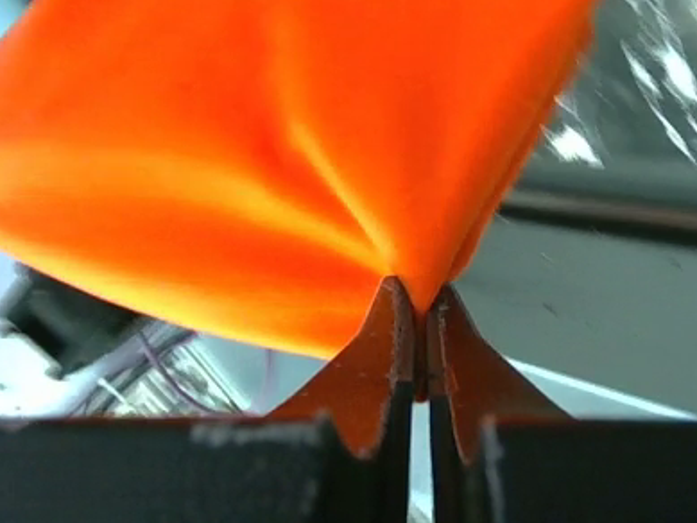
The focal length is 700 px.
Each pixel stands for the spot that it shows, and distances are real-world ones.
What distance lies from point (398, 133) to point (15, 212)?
5.44 inches

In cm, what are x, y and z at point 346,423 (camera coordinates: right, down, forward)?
(0.0, 1.7, 7.7)

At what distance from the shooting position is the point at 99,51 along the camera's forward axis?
237 mm

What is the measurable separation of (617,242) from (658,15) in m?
0.113

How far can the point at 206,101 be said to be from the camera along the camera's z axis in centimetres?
21.1

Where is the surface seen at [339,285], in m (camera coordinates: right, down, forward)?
(-0.002, 0.006, 0.172)

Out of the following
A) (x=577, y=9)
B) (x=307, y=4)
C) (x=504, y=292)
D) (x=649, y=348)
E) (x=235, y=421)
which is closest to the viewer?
(x=235, y=421)

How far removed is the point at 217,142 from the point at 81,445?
0.174 meters

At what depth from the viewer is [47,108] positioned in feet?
0.777

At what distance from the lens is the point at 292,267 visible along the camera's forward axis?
0.182m

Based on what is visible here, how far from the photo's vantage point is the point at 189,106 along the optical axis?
8.40 inches

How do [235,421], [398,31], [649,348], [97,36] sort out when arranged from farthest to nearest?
[649,348], [97,36], [398,31], [235,421]

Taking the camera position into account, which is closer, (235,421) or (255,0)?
(235,421)

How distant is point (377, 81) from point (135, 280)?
0.297 ft

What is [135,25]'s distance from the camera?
9.27 inches

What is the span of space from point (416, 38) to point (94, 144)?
4.24 inches

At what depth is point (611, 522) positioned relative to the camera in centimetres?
3.0

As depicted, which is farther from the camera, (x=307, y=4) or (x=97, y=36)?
(x=97, y=36)

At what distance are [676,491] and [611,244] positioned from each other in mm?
285

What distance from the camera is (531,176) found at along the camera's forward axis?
303 millimetres

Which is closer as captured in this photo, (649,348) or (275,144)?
(275,144)

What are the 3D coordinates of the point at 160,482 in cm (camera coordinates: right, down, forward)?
(-0.8, 1.0, 3.4)

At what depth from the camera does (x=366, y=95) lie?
181 mm
